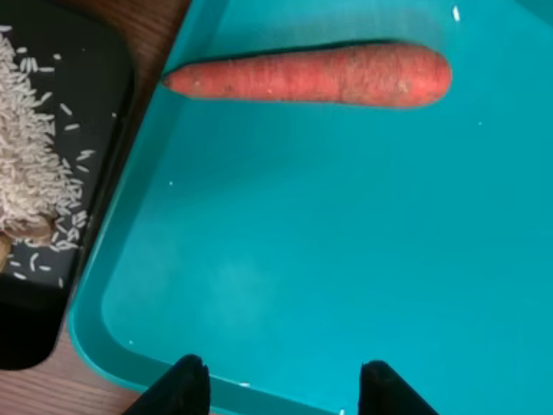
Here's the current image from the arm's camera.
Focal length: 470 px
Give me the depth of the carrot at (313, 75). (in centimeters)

Maybe 20.2 cm.

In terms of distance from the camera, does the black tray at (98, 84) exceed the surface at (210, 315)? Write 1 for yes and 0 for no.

0

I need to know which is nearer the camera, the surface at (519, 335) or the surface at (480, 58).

The surface at (480, 58), by the look of it.

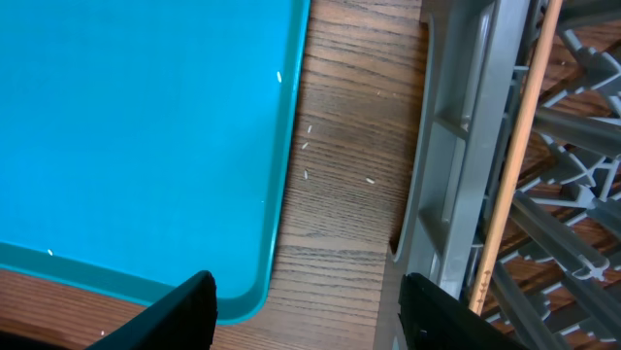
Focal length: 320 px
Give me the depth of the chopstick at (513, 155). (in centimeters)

Maybe 10.8 cm.

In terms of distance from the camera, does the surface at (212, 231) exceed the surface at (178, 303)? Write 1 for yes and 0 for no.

1

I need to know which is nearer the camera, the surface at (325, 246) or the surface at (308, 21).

The surface at (308, 21), by the look of it.

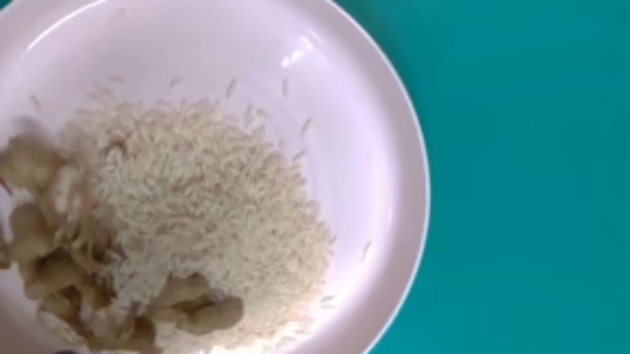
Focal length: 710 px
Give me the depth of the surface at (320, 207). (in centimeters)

Maybe 28.0 cm.

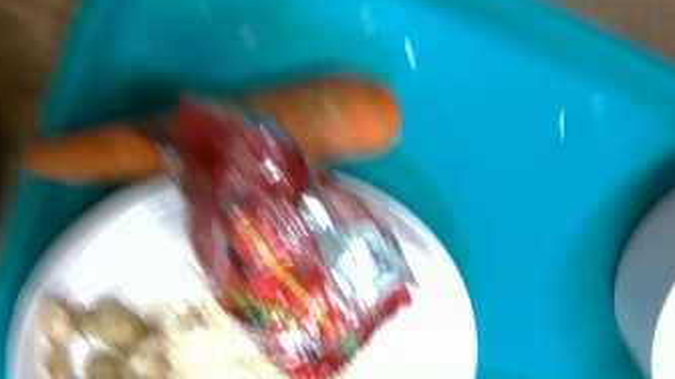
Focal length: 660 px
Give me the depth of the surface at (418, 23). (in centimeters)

Maybe 24.0 cm.

